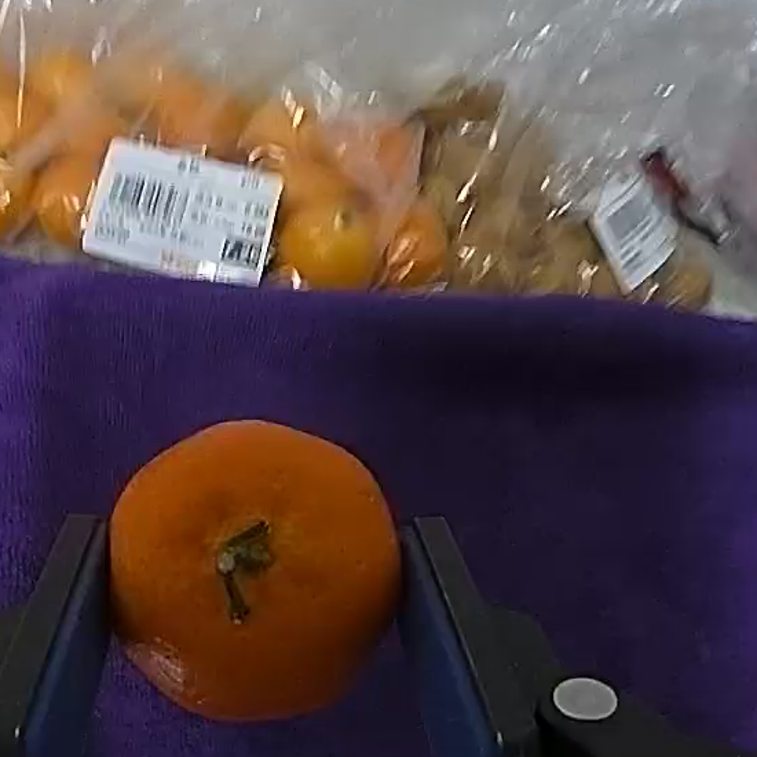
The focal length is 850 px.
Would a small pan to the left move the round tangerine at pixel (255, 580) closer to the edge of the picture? no
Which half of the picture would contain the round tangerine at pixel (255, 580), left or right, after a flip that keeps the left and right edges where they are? left
